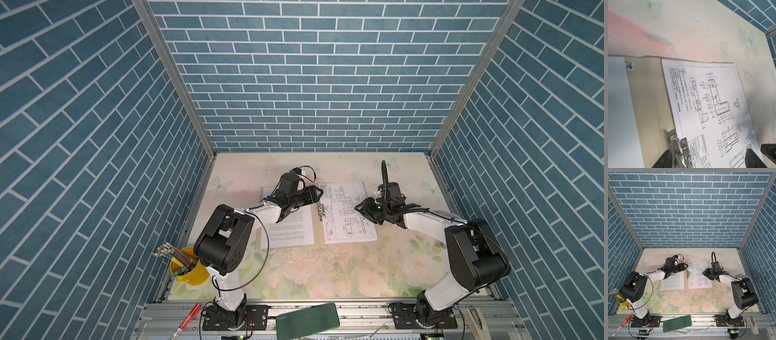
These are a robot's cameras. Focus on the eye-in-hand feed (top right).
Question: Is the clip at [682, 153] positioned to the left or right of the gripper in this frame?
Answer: Left.

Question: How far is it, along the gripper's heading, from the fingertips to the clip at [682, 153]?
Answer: 2.1 in.

